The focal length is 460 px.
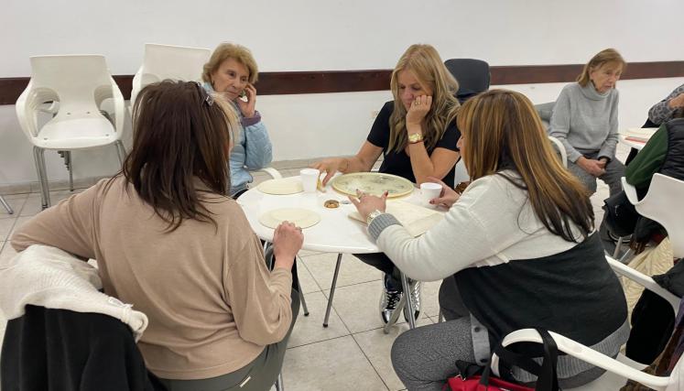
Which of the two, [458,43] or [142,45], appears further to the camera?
[458,43]

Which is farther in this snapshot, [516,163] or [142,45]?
[142,45]

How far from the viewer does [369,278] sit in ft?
8.46

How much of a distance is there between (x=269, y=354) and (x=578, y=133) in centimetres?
274

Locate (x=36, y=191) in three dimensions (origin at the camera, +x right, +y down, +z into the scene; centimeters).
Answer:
(-237, -3, 357)

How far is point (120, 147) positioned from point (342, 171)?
1949mm

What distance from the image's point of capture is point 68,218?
3.40ft

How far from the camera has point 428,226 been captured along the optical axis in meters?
1.40

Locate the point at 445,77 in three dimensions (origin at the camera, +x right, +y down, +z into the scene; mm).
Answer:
(433, -495, 1930)

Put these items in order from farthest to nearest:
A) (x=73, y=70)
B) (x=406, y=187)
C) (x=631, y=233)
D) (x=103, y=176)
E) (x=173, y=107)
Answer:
(x=103, y=176) → (x=73, y=70) → (x=631, y=233) → (x=406, y=187) → (x=173, y=107)

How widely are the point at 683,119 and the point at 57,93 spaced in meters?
3.63

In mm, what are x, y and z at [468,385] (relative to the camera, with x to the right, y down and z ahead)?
(297, 448, 1083)

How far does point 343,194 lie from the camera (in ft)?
5.52

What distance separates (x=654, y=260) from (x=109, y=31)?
11.9 feet

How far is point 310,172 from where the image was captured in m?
1.67

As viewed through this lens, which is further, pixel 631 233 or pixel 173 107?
pixel 631 233

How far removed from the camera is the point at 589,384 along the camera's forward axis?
3.83 feet

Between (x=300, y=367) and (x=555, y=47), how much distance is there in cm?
455

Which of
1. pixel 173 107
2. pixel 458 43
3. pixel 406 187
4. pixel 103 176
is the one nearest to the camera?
pixel 173 107

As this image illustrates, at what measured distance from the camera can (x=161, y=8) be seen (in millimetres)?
3467

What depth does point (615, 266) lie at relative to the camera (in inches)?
53.8

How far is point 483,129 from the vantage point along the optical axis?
1.16 metres

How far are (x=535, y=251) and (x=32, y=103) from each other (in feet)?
10.6
